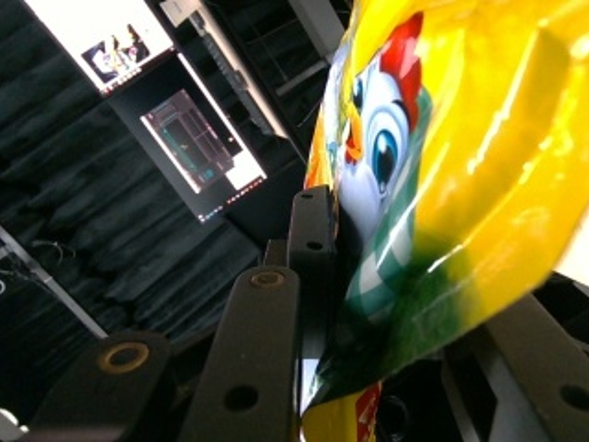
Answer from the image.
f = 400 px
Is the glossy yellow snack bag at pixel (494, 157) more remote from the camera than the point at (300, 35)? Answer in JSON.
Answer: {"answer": false}
